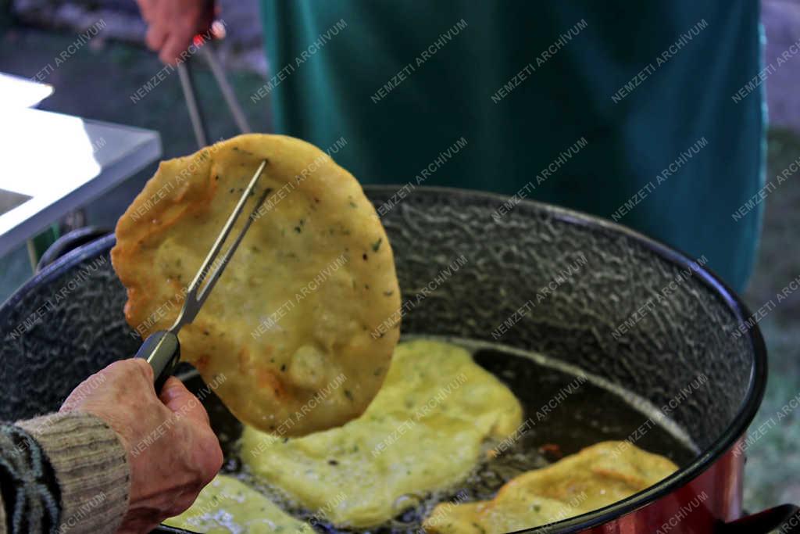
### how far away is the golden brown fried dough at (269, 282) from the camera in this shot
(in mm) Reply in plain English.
The camera is separated from the golden brown fried dough at (269, 282) by 1088 mm.

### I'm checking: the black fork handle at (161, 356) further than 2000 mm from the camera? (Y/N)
N

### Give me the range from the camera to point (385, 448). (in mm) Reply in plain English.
Relative to the camera, point (385, 448) sits at a depth of 1176 mm.

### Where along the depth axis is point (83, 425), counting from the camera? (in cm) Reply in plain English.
In camera coordinates, point (83, 425) has a depth of 79 cm.

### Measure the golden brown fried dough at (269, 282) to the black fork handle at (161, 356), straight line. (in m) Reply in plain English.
Straight-line distance, the golden brown fried dough at (269, 282) to the black fork handle at (161, 356): 0.22 m.

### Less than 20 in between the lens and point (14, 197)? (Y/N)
N

